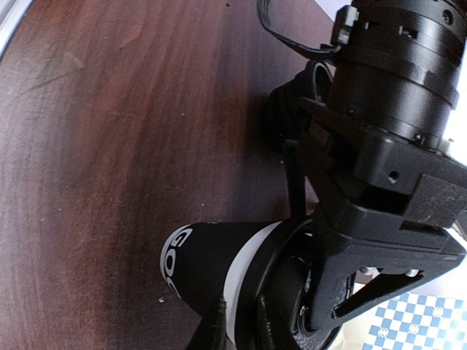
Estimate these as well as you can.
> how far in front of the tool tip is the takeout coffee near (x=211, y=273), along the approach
0.024 meters
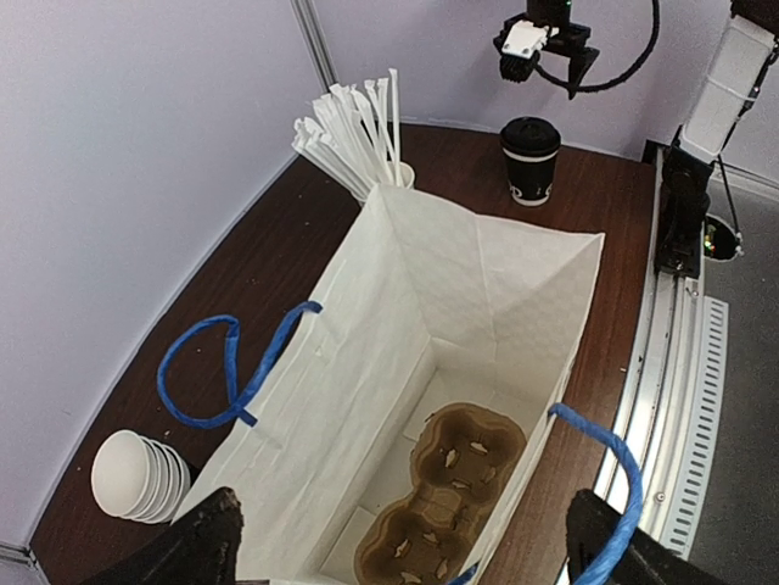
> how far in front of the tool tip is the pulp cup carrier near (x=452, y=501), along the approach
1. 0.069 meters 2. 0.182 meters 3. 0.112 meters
2
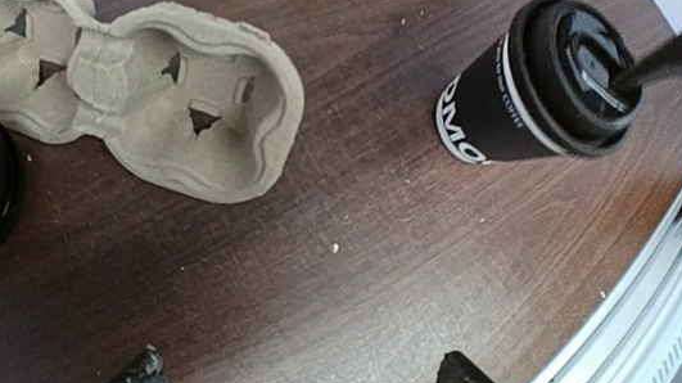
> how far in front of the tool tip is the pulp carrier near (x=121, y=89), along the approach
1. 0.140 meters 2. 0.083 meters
1
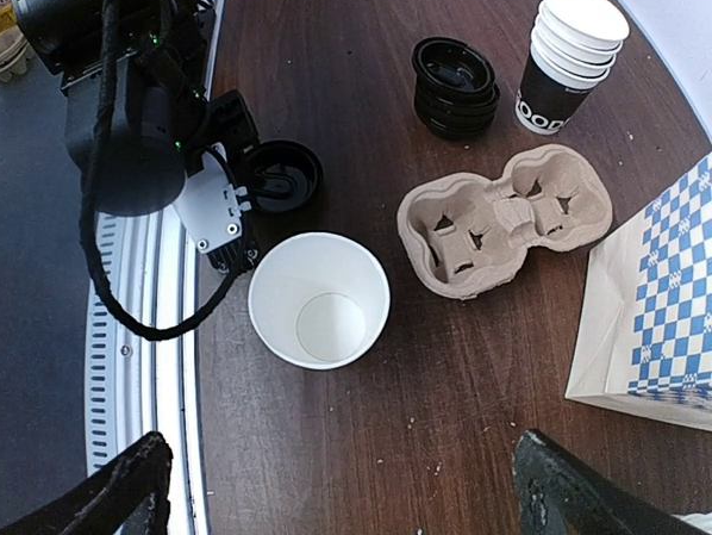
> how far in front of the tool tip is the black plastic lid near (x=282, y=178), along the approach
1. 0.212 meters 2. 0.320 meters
2
